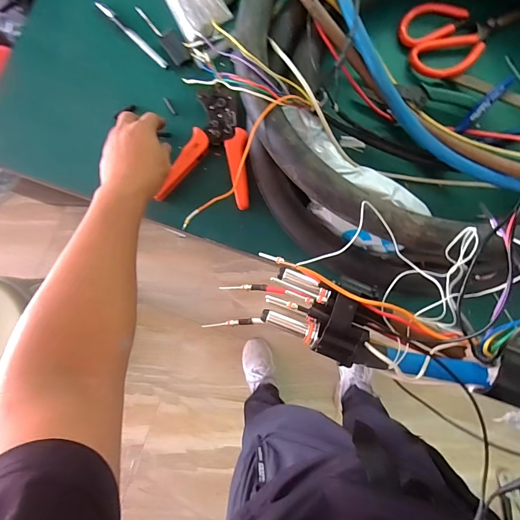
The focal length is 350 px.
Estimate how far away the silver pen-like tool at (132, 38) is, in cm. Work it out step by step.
Edge pixels: (96, 1), (167, 68)
Physical size across the line of sight ≈ 14.2 cm
Apparent size = √((167 − 96)² + (68 − 1)²) = 98 px
Depth = focal length × physical size ÷ apparent size = 350 × 14.2 ÷ 98 = 50.7 cm
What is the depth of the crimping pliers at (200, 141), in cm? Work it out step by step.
Edge pixels: (236, 93), (237, 207)
Physical size across the line of sight ≈ 15.4 cm
Apparent size = √((237 − 236)² + (207 − 93)²) = 114 px
Depth = focal length × physical size ÷ apparent size = 350 × 15.4 ÷ 114 = 47.3 cm
